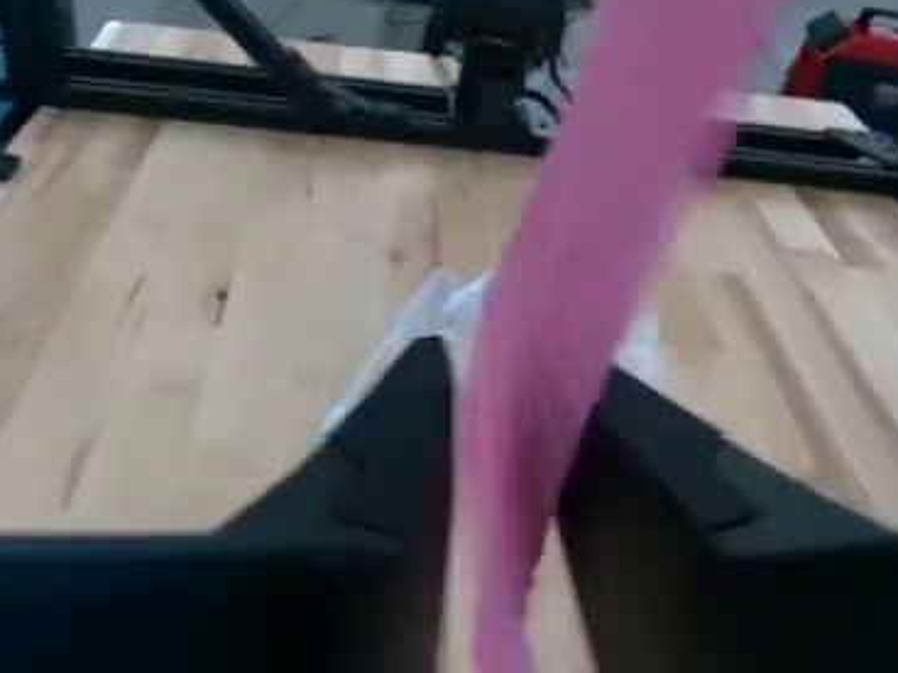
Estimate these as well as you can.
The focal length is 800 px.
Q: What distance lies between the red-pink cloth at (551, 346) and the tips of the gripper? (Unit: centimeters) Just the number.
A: 2.1
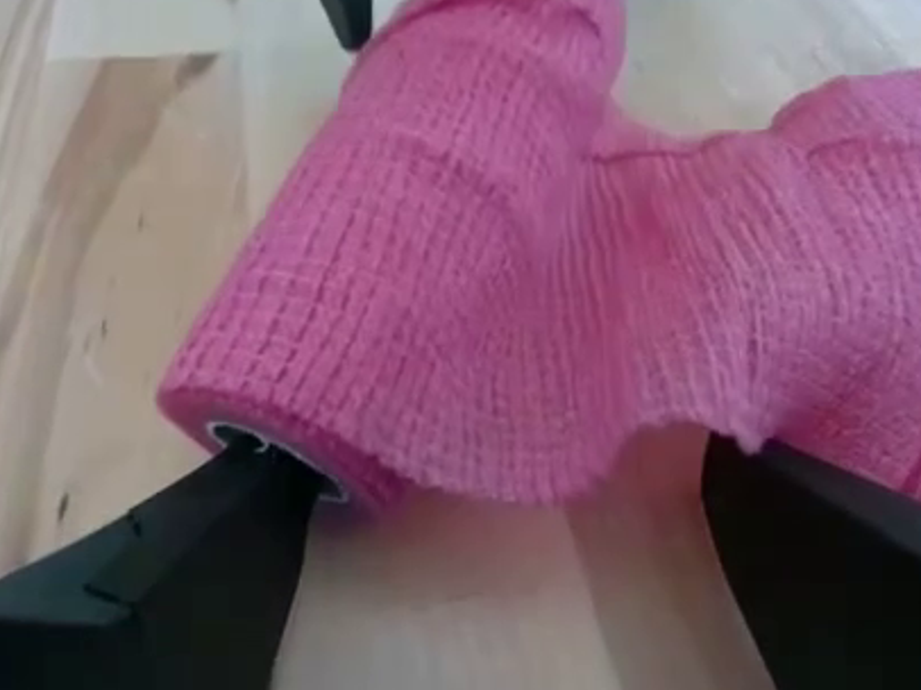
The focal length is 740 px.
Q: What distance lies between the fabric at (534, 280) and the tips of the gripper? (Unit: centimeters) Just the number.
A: 2.7
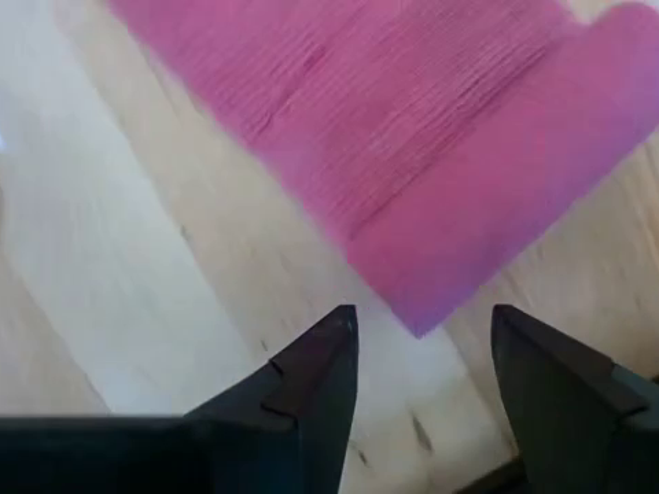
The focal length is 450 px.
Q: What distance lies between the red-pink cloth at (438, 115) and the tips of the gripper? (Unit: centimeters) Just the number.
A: 6.0
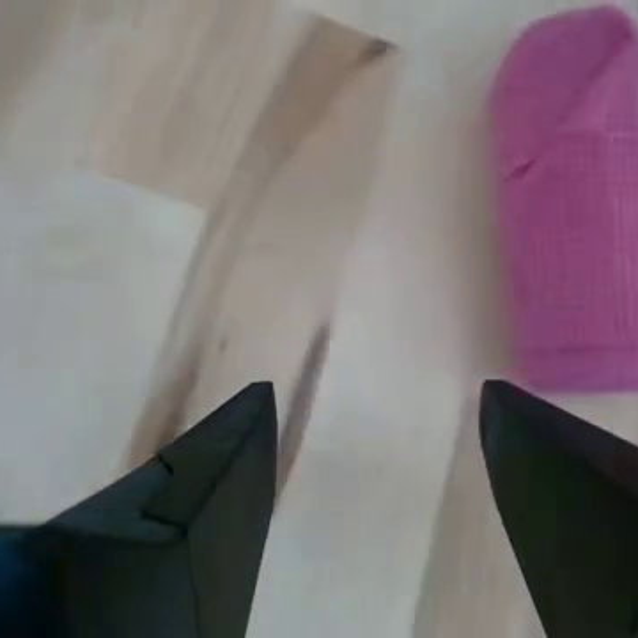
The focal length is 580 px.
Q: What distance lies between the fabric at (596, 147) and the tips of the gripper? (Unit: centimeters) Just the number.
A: 10.1
